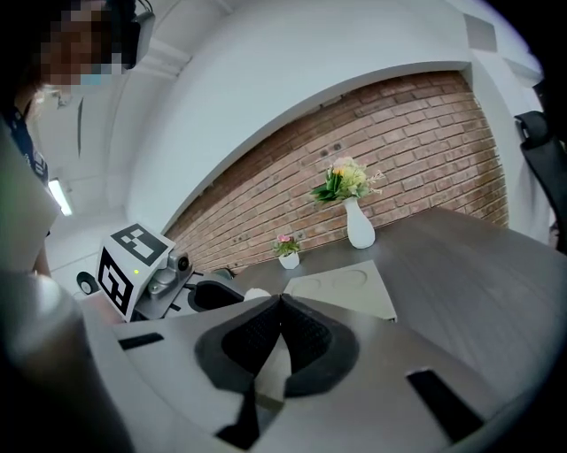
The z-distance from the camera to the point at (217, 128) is 0.641 m.
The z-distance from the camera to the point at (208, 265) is 1.201 m.
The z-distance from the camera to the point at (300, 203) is 0.710 m.
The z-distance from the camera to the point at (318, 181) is 0.648 m.
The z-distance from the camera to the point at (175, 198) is 0.959 m.
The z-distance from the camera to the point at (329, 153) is 0.591 m.
